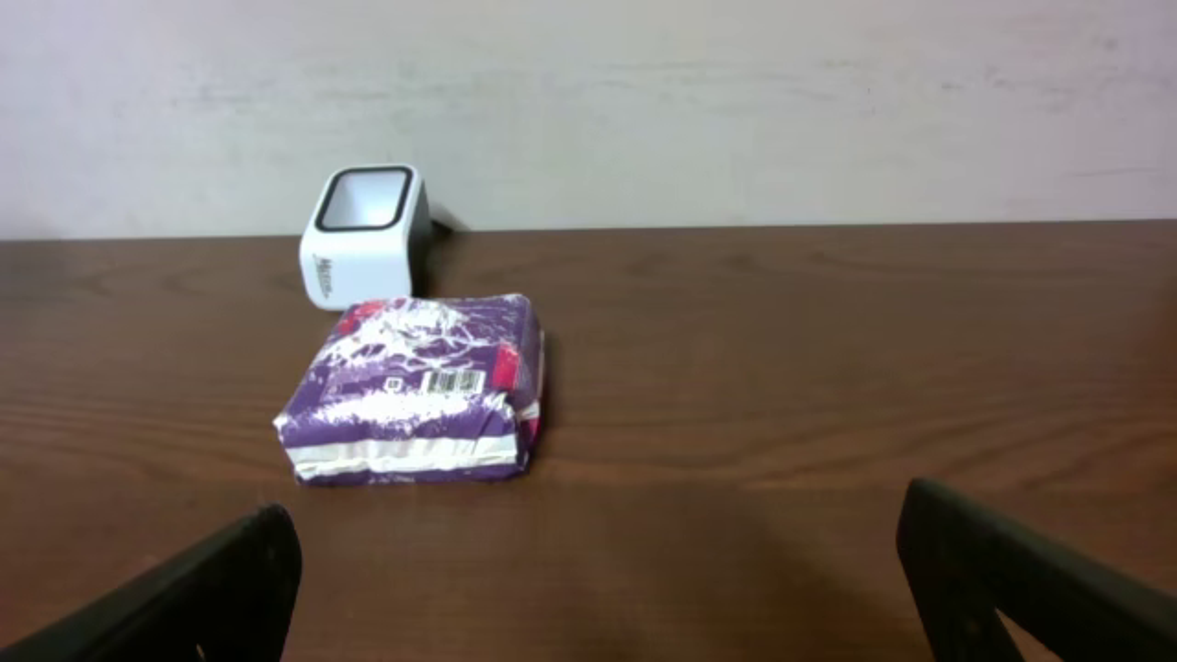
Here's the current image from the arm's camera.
If someone blew on the purple packet @ (411, 410) from the side facing away from the middle of the photo, which way would it drift in the image, left or right?
Right.
To get the purple packet @ (411, 410) out of the picture by the longest sideways route, do I slide it left or right?
Right.
